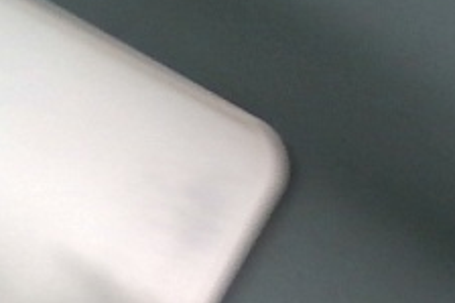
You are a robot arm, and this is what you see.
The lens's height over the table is 52.9 centimeters.
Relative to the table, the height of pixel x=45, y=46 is 0.0 centimeters.
